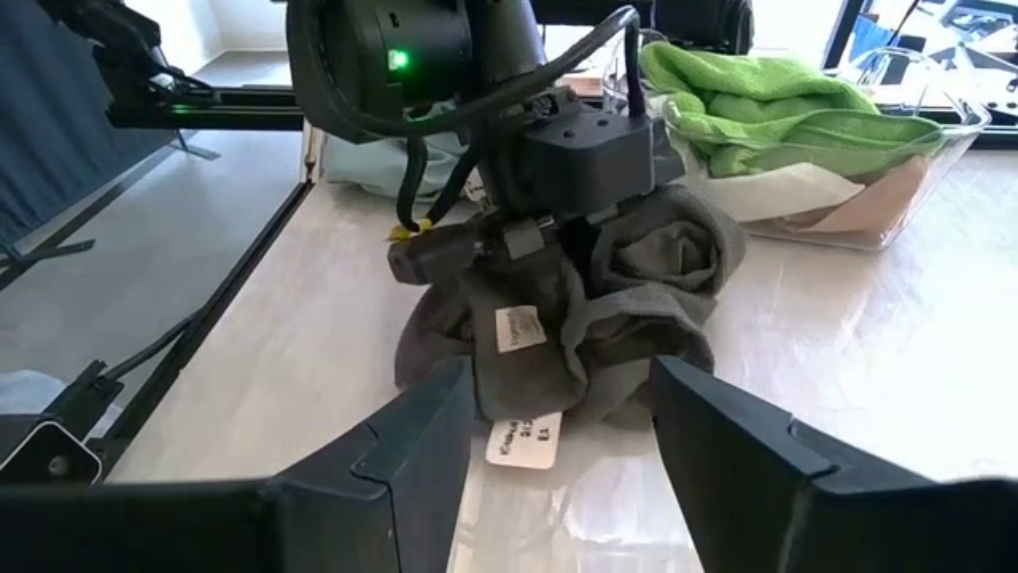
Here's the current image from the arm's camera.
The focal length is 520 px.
1. Which way across the photo must the lime green towel seen at x=769, y=116 be dragged so that it reaches the white tag seen at x=517, y=323? Answer right or left.
left
2. In the picture, is the grey towel seen at x=670, y=247 further left or further right than the white tag seen at x=517, y=323?
right
3. Horizontal direction for moving the paper tag seen at x=525, y=438 to the lime green towel seen at x=769, y=116? (left/right)
right
4. Would getting the paper tag seen at x=525, y=438 to the lime green towel seen at x=769, y=116 involve moving it closer to the camera or farther from the camera?
farther
5. The lime green towel seen at x=769, y=116 is staying where it is; to get the white tag seen at x=517, y=323 there, must it go farther from the camera or closer to it?
farther
6. Looking at the gripper camera image, is the white tag seen at x=517, y=323 wider than 5 centimeters?
No.
7. In terms of width, is the paper tag seen at x=525, y=438 smaller than 3.6 centimeters?
Yes.
